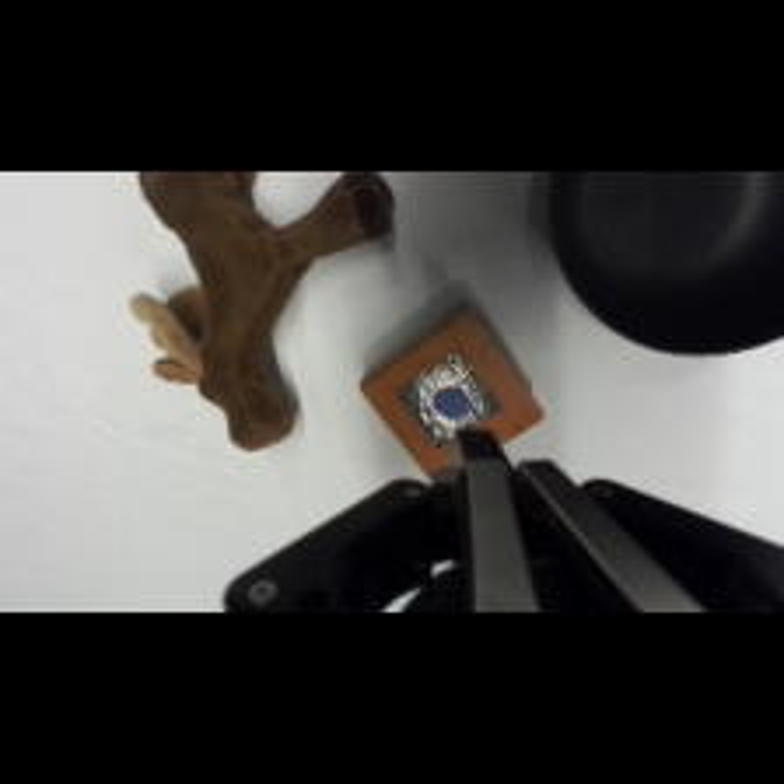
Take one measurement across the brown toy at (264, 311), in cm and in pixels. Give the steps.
Real size ≈ 13.9 cm
Opposite edges: (264, 222), (264, 446)
Size in pixels = 446 − 222 = 224 px
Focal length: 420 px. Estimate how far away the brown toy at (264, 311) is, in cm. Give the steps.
Depth = focal length × real size / size in pixels = 420 × 13.9 / 224 = 26.1 cm
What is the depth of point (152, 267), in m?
0.303
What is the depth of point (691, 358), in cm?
29.8
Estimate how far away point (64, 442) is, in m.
0.350
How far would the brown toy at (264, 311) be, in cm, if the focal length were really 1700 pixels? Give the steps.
Depth = focal length × real size / size in pixels = 1700 × 13.9 / 224 = 105.5 cm
